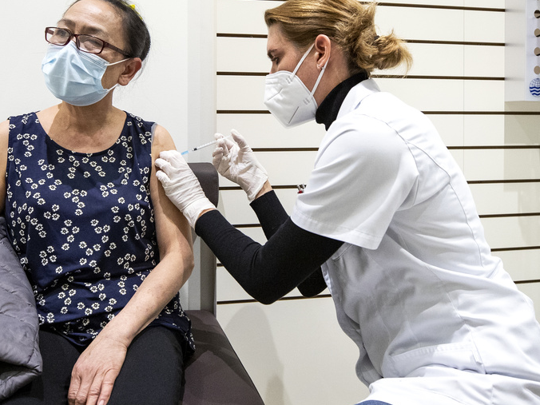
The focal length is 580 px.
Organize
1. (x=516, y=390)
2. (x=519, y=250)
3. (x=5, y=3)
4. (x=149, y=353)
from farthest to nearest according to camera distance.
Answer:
(x=519, y=250) > (x=5, y=3) > (x=149, y=353) > (x=516, y=390)

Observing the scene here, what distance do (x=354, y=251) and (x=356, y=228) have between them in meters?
0.21

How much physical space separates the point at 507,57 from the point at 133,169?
1.69m

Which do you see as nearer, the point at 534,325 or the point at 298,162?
the point at 534,325

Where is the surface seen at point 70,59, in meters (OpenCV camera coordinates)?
(-0.58, -0.41, 1.65)

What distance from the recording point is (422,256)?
1.35 metres

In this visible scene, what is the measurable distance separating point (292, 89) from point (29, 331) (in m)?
0.90

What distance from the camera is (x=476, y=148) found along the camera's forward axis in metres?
2.49

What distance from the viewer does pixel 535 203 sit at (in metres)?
2.59

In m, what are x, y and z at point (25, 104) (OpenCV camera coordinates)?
(-0.91, -0.37, 2.13)

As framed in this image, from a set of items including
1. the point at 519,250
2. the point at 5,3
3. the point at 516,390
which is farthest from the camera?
the point at 519,250

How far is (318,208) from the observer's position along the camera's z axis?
50.6 inches

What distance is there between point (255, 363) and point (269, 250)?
1.10 m

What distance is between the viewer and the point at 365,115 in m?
1.32

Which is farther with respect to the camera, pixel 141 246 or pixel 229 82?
pixel 229 82

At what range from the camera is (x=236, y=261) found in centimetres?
146

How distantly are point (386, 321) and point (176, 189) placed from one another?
0.68m

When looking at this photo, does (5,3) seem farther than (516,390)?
Yes

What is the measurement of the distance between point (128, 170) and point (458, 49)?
1501mm

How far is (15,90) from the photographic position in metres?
2.12

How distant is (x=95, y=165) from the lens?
1.72m

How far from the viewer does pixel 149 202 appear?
1751 millimetres

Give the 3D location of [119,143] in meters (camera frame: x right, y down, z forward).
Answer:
(-0.46, -0.18, 1.77)
